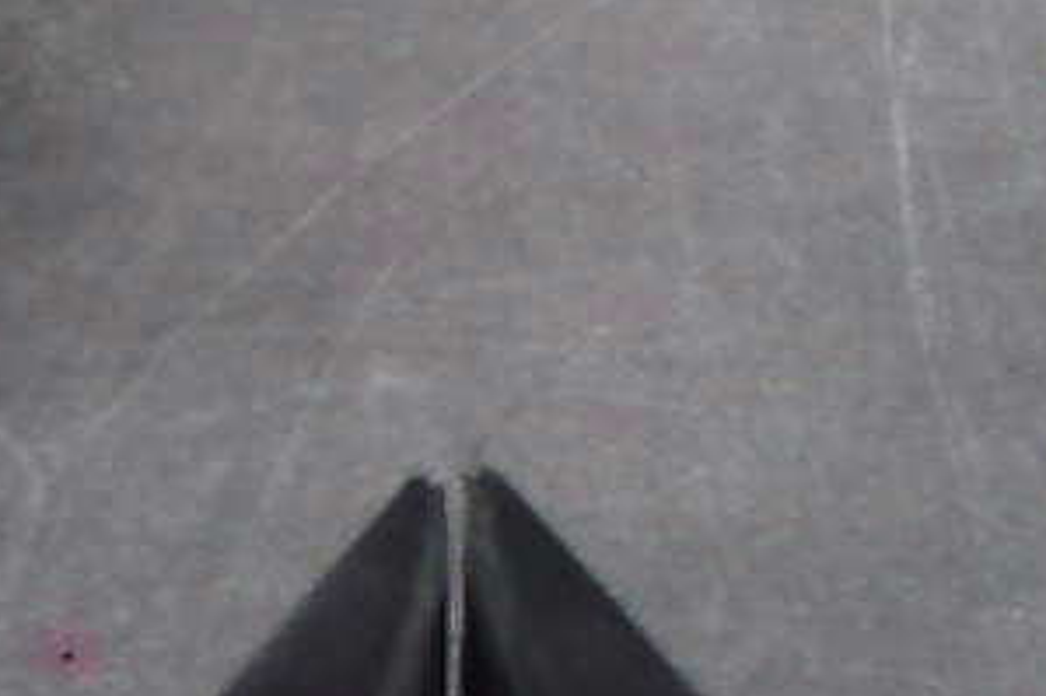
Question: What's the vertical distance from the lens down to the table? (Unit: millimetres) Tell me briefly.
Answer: The camera is at 207 millimetres.

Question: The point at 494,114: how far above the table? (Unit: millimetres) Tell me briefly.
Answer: Its height is 0 millimetres.

